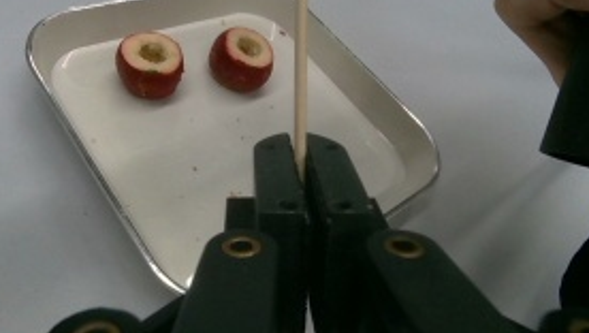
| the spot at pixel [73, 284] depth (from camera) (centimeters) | 14.8 |
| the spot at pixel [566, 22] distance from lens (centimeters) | 13.0 |
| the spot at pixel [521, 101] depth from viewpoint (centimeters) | 31.9 |
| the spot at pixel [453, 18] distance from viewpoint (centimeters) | 35.9 |
